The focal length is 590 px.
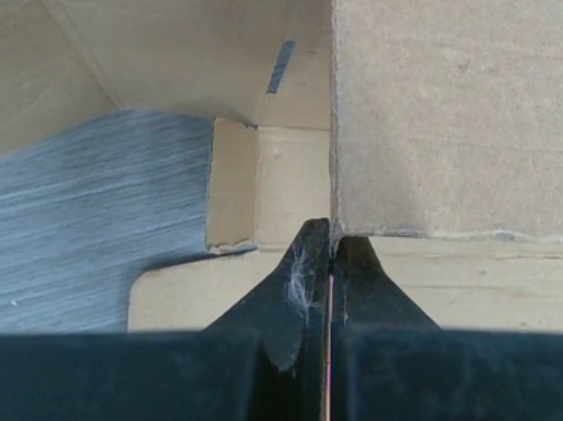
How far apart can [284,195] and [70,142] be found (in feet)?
0.33

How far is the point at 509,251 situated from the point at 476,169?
214 millimetres

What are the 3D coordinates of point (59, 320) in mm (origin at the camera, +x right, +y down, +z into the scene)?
(-102, 50, 286)

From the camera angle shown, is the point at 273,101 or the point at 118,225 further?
the point at 118,225

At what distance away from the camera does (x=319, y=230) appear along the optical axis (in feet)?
0.46

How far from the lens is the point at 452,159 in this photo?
99mm

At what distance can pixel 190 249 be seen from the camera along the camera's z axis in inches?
11.36

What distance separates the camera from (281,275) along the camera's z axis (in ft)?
0.36

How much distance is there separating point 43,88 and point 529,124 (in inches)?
6.56

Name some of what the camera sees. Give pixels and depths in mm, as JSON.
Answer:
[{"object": "standing cardboard panel", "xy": [560, 83], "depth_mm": 104}]

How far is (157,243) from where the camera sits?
287mm

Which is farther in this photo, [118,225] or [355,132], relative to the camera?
[118,225]

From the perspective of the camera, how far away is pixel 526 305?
29.5 cm

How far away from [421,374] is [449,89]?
78 millimetres

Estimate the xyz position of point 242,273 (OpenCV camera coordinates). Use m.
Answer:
(-0.018, 0.030, 0.289)

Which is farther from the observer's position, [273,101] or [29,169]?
[29,169]

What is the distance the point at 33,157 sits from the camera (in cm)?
27.7

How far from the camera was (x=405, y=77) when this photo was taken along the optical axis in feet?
0.33
